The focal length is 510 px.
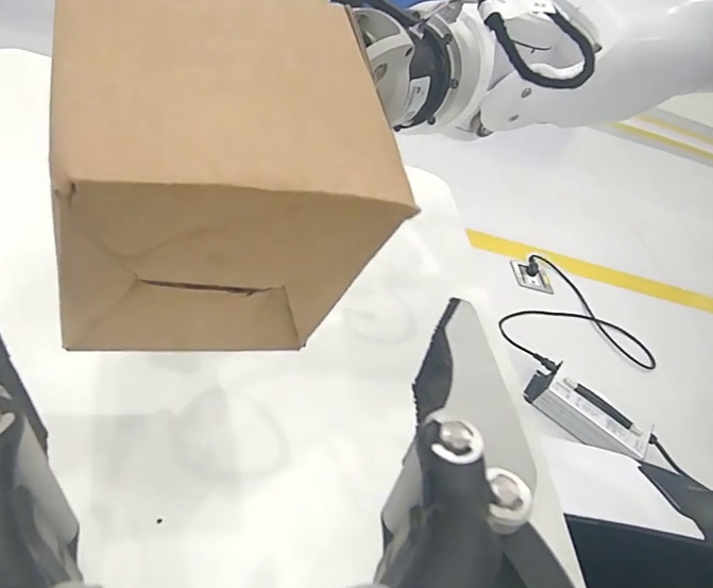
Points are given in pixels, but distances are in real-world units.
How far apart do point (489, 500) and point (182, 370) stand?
0.936ft

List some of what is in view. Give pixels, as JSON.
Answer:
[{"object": "carton", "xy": [207, 162]}]

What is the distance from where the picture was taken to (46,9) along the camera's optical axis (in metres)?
2.021

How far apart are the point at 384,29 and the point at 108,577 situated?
0.311 m

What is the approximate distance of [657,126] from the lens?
348.6 cm

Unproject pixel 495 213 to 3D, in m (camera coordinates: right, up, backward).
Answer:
(0.503, 0.299, -2.050)

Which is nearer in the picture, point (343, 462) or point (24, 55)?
point (343, 462)

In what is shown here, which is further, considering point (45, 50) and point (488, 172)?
point (488, 172)

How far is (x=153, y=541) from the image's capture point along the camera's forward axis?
9.95 inches

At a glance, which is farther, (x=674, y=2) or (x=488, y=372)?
(x=674, y=2)

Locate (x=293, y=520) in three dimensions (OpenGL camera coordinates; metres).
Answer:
(-0.036, -0.134, -0.298)

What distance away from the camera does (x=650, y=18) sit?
14.21 inches

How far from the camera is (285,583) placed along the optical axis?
27.0cm

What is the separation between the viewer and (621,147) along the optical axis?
3007mm

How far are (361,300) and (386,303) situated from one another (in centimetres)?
2.4

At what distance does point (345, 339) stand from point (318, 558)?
17.8 centimetres

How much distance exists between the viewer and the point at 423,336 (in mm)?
470

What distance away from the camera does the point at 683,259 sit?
2.264m
